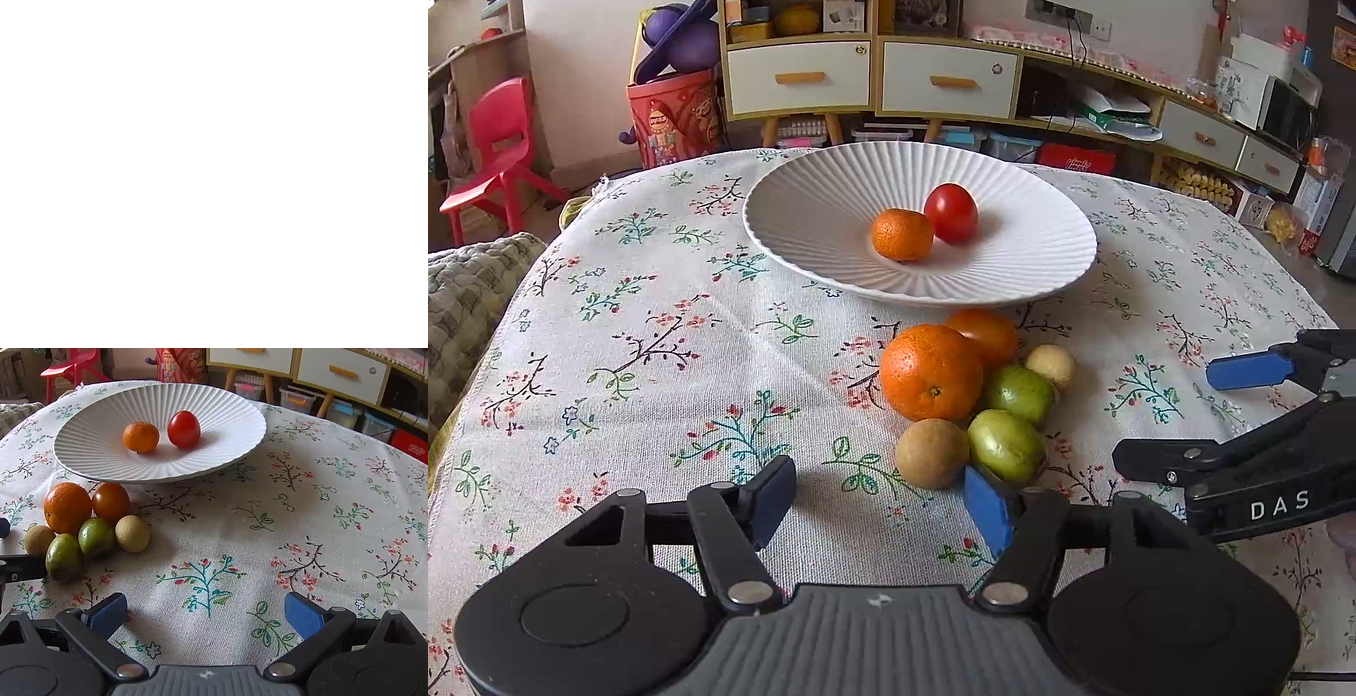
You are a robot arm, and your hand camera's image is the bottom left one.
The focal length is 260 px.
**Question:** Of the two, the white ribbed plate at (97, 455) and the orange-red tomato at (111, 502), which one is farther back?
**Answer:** The white ribbed plate.

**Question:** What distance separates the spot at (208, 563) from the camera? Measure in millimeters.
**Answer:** ~171 mm.

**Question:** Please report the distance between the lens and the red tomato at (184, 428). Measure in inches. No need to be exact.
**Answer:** ~9 in.

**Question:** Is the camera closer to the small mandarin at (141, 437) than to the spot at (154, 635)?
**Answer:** No.

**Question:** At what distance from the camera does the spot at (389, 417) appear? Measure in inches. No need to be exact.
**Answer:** ~35 in.

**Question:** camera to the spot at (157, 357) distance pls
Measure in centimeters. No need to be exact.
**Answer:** ~105 cm.

